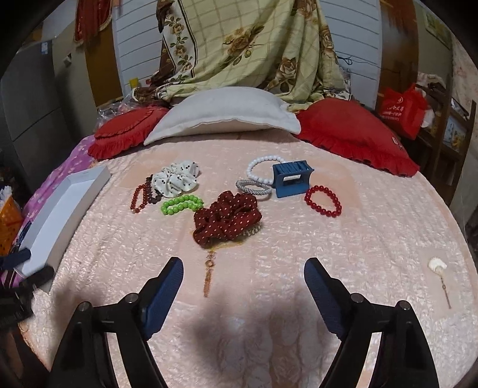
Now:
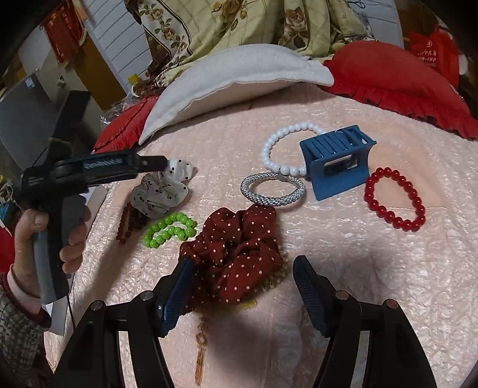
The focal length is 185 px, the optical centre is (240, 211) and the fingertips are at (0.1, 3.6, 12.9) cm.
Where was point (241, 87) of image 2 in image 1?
[238, 123]
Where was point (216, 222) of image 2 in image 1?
[225, 196]
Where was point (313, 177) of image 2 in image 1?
[277, 184]
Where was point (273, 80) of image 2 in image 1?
[261, 124]
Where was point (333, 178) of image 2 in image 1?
[288, 187]
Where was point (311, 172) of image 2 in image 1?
[276, 182]
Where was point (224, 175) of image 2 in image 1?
[221, 178]
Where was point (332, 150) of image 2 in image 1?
[289, 171]
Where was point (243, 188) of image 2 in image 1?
[238, 184]
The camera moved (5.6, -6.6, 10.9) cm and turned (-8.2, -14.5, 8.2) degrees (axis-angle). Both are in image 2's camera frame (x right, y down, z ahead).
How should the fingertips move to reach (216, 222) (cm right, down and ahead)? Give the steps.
Same point in image 1: (225, 196)
Lens distortion: small
With the camera's turn undone = (225, 196) rotated by (8.2, 14.5, -8.2) degrees = (268, 167)
Parallax in y = 167 - 222 = -55 px
Pixels from centre = 167 - 211 = -44 px
Depth = (focal length * move down - pixels from centre * move ahead) / parallax = (185 * (-6.6) - (-44) * 10.9) / (-55) = (-1221 - (-479.6)) / (-55) = -741.4 / (-55) = 13.5 cm
Right of the camera = (x - centre x) * depth / focal length = (216 - 240) * 13.5 / 185 = -1.8 cm
Down from the camera = (y - centre y) * depth / focal length = (222 - 211) * 13.5 / 185 = 0.8 cm
Offset = (right, down, depth) - fingertips = (-1.8, 0.8, 13.5) - (0.1, 3.6, 12.9) = (-1.9, -2.8, 0.6) cm
Would the fingertips close on that exact spot? no
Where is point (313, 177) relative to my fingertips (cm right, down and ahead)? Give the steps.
Same point in image 1: (277, 184)
Lens distortion: small
With the camera's turn undone = (277, 184) rotated by (8.2, 14.5, -8.2) degrees = (325, 143)
Parallax in y = 143 - 177 = -34 px
Pixels from centre = 143 - 211 = -68 px
Depth = (focal length * move down - pixels from centre * move ahead) / parallax = (185 * (-6.6) - (-68) * 10.9) / (-34) = (-1221 - (-741.2)) / (-34) = -479.8 / (-34) = 14.1 cm
Right of the camera: about 6.0 cm
Down from the camera: about -2.9 cm
Offset = (right, down, depth) - fingertips = (6.0, -2.9, 14.1) - (0.1, 3.6, 12.9) = (5.9, -6.5, 1.2) cm
Would the fingertips close on that exact spot? no
